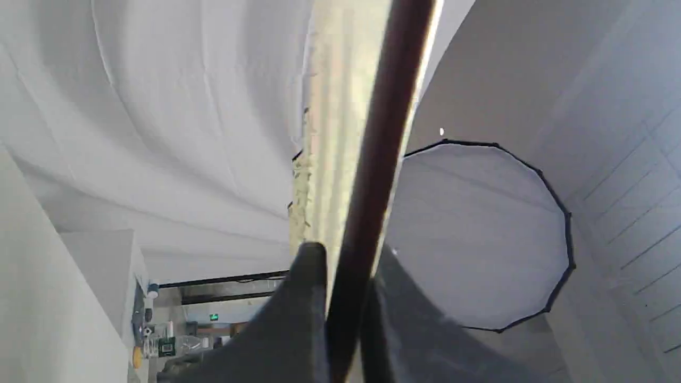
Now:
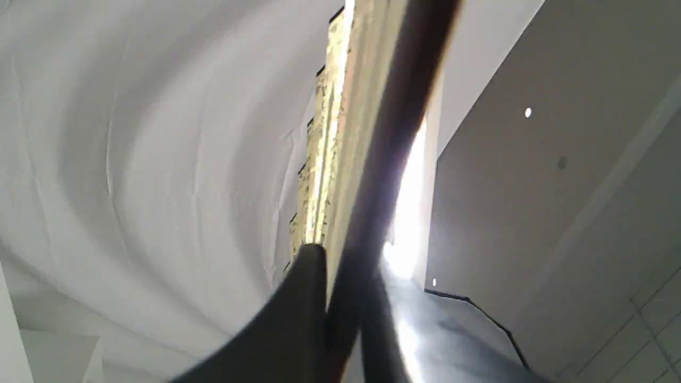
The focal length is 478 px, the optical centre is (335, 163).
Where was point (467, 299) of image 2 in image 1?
[495, 144]
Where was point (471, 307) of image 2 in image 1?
[500, 152]
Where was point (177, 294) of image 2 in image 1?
[204, 179]
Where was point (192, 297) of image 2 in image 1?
[221, 179]
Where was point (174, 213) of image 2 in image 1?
[187, 94]
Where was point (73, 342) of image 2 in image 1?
[110, 238]
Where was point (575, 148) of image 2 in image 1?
out of view
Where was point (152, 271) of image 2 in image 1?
[175, 158]
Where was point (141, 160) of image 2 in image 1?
[139, 37]
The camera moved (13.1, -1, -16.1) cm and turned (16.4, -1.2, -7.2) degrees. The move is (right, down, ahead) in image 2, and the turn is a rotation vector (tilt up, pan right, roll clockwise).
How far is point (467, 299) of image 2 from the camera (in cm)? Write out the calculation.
Match in image 1: (495, 144)
Lens distortion: small
Without the rotation = (495, 144) rotated by (-16.4, 1.2, 7.2) degrees = (505, 306)
Shift in x = 505 - 467 = 38 px
Pixels from centre = 505 - 335 = 170 px
Depth = (focal length * move right - pixels from centre * move ahead) / shift = (478 * 13.1 - 170 * (-16.1)) / 38 = (6261.8 - (-2737)) / 38 = 8998.8 / 38 = 236.8 cm
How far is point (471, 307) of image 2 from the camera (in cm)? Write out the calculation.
Match in image 1: (500, 152)
Lens distortion: small
Without the rotation = (500, 152) rotated by (-16.4, 1.2, 7.2) degrees = (510, 315)
Shift in x = 510 - 471 = 39 px
Pixels from centre = 510 - 335 = 175 px
Depth = (focal length * move right - pixels from centre * move ahead) / shift = (478 * 13.1 - 175 * (-16.1)) / 39 = (6261.8 - (-2817.5)) / 39 = 9079.3 / 39 = 232.8 cm
